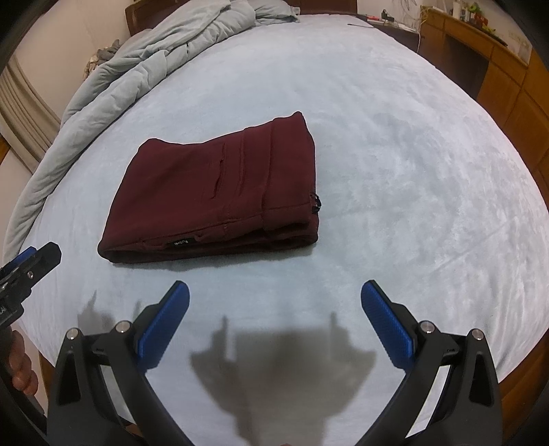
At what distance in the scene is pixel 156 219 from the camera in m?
0.20

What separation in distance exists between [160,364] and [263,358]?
124 mm

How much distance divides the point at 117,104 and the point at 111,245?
2.050 ft

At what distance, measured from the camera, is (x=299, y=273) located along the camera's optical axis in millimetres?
206

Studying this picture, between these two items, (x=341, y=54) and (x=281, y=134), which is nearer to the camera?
(x=281, y=134)

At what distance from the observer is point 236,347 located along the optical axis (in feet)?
0.59

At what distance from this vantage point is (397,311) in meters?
0.08

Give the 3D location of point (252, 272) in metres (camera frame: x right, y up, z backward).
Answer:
(-0.025, -0.049, -0.213)

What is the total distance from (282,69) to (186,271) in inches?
20.07

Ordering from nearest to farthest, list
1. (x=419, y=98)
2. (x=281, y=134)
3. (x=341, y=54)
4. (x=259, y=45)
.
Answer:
(x=281, y=134)
(x=419, y=98)
(x=341, y=54)
(x=259, y=45)

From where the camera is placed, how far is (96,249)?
0.856 feet

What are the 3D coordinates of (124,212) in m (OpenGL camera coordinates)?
(-0.199, 0.015, -0.221)

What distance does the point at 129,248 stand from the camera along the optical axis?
0.644 ft

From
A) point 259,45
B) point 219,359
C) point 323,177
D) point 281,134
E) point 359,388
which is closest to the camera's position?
point 359,388

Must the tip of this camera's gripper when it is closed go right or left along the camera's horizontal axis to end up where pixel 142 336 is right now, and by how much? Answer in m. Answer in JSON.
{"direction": "left", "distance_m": 0.053}

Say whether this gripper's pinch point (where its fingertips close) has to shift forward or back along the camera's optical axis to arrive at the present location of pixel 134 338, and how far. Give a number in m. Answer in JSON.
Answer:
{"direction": "back", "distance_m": 0.070}

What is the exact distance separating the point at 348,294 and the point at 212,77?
2.081ft

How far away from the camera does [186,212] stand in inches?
7.72

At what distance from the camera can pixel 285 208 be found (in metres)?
0.17

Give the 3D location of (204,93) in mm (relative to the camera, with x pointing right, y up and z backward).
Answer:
(-185, 336, -441)

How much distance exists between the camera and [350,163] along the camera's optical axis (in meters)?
0.26

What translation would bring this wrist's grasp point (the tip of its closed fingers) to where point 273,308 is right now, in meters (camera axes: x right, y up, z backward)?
(-0.004, -0.045, -0.064)

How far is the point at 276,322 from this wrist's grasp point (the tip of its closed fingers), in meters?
0.08

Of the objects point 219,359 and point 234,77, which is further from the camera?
point 234,77

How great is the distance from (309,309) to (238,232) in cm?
9.8

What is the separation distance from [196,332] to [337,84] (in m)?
0.49

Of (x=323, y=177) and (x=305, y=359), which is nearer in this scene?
(x=305, y=359)
